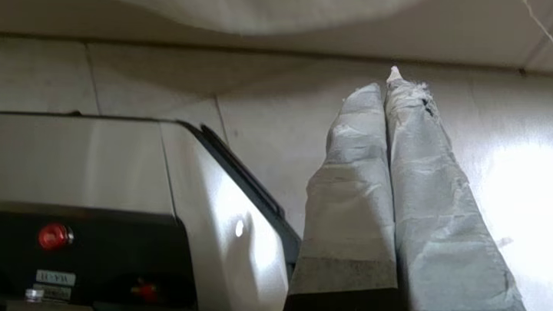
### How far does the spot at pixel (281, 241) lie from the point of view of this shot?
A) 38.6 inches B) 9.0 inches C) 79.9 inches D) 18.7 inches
D)

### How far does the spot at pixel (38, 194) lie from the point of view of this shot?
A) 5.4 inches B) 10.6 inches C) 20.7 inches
C)

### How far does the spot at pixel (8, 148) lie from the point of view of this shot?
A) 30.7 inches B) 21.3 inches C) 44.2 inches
B)

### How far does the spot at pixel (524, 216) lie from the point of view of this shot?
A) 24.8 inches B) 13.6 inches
A)

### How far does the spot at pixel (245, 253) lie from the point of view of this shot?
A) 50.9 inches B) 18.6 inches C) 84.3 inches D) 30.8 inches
B)

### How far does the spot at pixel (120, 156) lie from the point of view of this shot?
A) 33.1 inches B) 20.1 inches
B)

